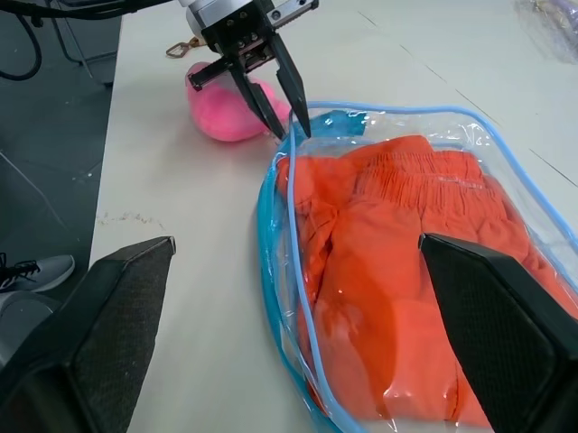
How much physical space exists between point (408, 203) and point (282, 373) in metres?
0.141

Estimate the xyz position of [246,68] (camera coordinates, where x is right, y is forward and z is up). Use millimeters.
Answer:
(-29, 284, 118)

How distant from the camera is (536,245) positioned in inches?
10.03

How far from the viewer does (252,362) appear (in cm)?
19.6

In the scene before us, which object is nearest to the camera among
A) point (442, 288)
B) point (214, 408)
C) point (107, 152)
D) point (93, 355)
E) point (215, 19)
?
point (93, 355)

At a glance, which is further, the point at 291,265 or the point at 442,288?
the point at 291,265

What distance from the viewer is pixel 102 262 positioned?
7.5cm

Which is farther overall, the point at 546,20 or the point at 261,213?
the point at 546,20

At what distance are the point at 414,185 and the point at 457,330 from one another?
7.63 inches

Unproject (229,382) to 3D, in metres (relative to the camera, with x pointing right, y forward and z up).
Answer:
(-0.028, 0.189, -0.089)

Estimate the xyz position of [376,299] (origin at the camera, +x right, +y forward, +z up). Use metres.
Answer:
(0.053, 0.202, -0.047)

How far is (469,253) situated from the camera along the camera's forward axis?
0.079m

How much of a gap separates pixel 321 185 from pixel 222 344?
0.134 metres

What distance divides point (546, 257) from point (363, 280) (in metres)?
0.142

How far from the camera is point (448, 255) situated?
3.44 inches

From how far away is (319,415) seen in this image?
0.178 meters

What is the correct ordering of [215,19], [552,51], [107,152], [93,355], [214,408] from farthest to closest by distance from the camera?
[552,51], [107,152], [215,19], [214,408], [93,355]

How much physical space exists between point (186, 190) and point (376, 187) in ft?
0.497

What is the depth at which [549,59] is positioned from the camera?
0.503 metres

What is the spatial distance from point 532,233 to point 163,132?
329 mm

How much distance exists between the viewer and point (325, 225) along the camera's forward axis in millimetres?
241

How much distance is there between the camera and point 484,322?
0.072 metres

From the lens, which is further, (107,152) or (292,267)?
(107,152)
